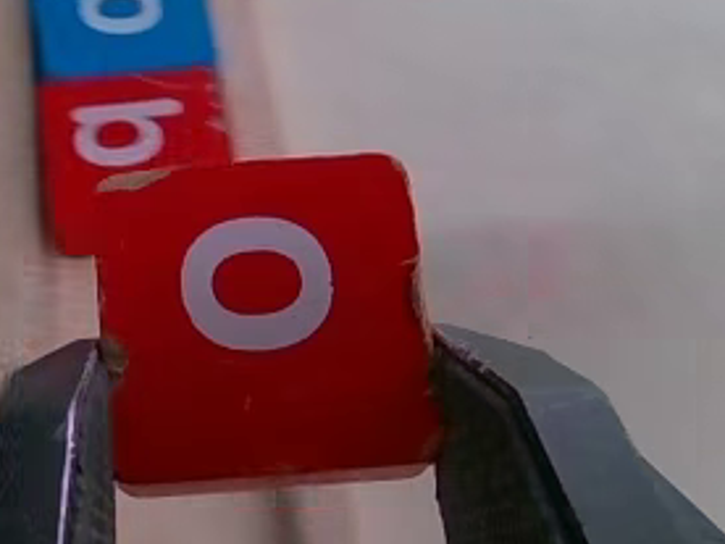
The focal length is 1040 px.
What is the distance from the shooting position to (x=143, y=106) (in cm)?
17.3

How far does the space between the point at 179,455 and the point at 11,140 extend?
99 mm

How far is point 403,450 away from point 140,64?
4.21 inches

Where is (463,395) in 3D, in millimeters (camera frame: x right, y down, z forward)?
(8, 10, 90)

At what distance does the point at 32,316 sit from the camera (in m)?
0.157

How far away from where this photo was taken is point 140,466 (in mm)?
91

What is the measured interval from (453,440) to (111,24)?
4.63 inches

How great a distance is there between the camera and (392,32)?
0.205 meters

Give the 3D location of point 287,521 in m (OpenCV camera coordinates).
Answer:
(-0.011, 0.036, 0.150)

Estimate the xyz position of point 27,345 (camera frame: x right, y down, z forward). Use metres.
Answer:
(-0.051, 0.011, 0.154)

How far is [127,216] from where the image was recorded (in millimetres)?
99

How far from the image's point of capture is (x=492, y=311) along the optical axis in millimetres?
179

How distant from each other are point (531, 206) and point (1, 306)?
3.69 inches

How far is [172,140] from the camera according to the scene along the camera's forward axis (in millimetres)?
171

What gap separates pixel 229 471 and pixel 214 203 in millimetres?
26

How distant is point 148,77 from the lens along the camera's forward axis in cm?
17.7

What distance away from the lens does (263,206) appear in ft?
0.332

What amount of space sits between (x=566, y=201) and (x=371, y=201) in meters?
0.097
